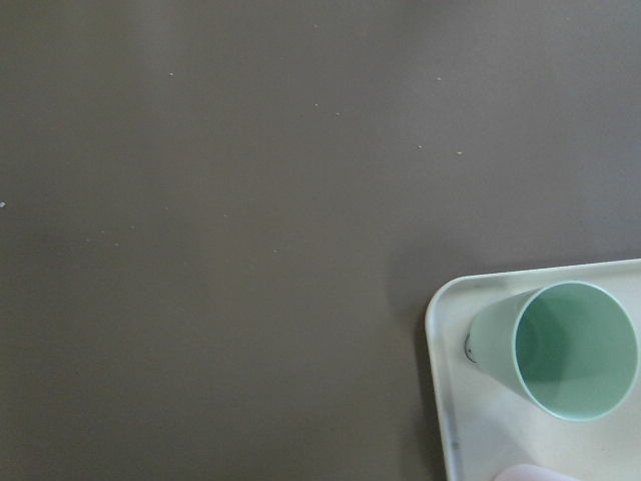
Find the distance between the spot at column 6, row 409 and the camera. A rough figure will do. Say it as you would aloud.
Three hundred two millimetres
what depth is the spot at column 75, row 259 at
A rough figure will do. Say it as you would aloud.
Three hundred twenty millimetres
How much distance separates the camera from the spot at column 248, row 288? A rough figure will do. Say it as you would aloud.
Three hundred twenty-nine millimetres
